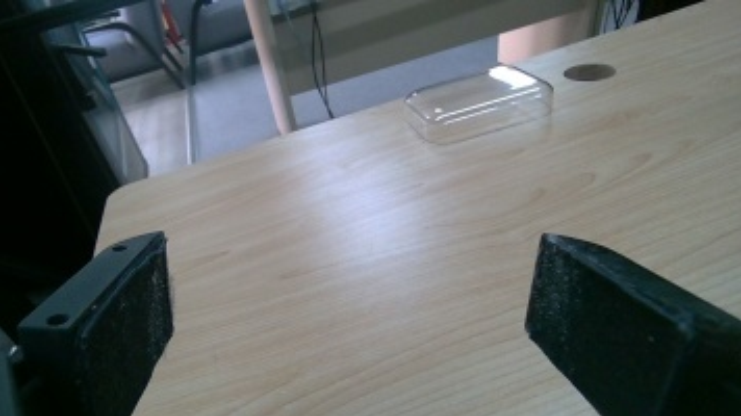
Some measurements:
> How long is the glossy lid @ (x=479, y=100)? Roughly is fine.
0.13 m
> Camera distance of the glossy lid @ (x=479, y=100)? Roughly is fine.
0.44 m
